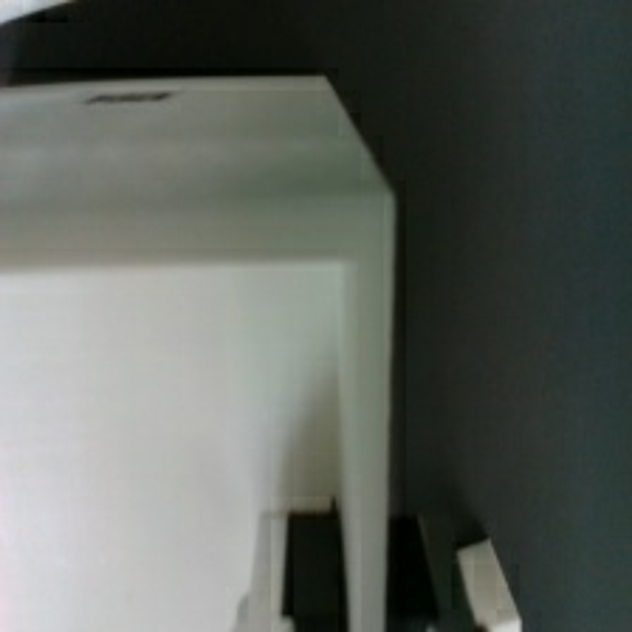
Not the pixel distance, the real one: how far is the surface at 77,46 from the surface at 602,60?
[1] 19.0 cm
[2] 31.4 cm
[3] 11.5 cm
[1]
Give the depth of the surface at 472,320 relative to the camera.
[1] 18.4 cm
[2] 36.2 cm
[1]
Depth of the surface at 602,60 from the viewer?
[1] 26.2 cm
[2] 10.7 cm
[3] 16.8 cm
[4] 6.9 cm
[3]
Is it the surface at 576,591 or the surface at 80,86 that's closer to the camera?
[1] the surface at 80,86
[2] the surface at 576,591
[1]
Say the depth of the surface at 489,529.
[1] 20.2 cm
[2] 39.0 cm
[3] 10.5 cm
[1]
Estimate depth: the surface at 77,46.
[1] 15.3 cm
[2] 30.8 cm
[1]
